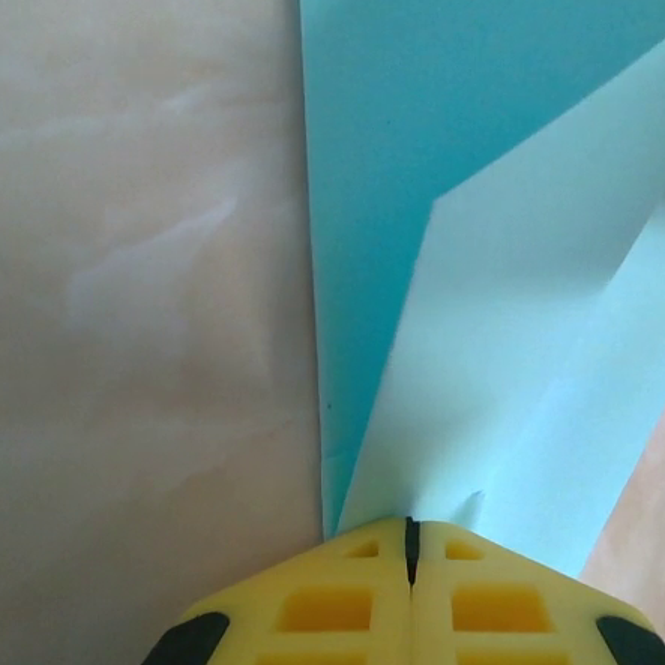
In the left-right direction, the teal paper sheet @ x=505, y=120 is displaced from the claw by 0.5 inches to the right.
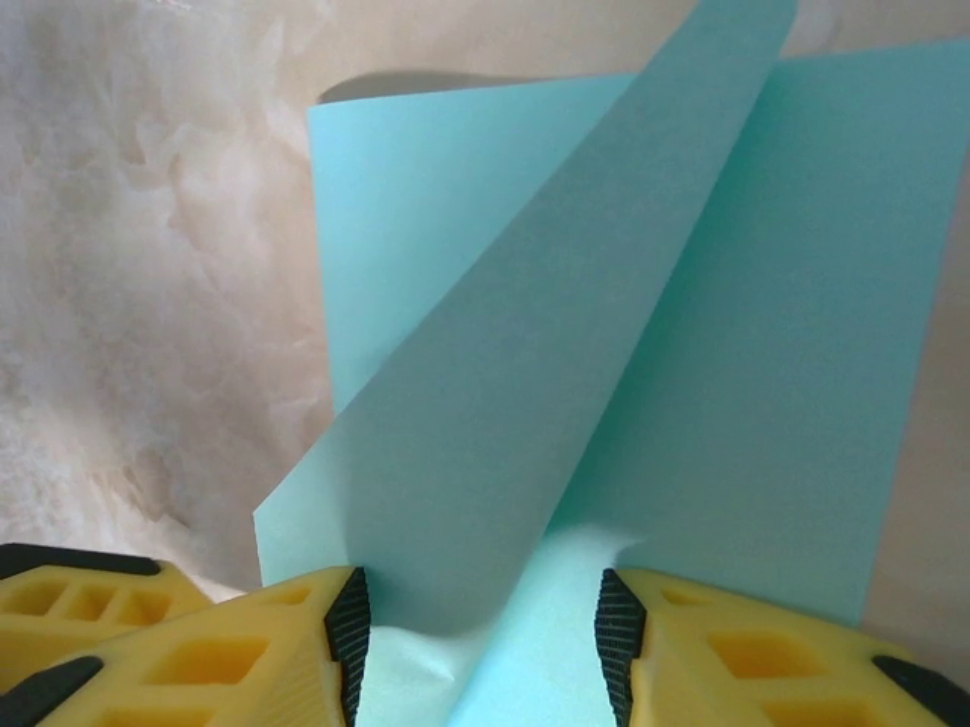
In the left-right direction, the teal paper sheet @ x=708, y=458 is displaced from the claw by 1.1 inches to the right.
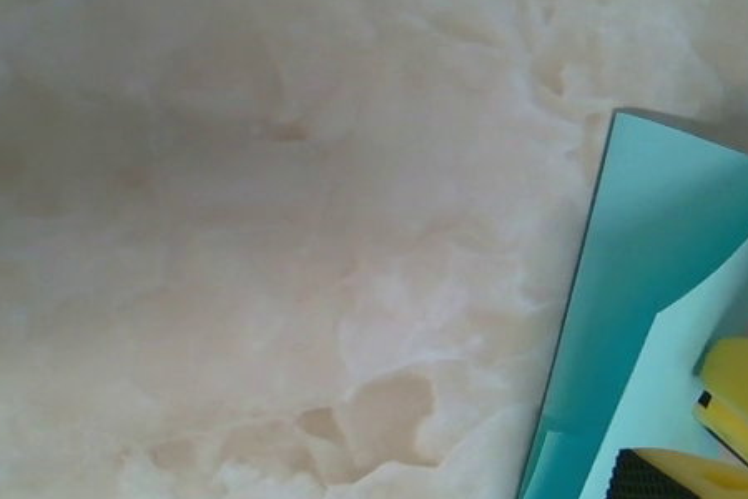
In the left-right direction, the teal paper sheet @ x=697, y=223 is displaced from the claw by 5.4 inches to the right.
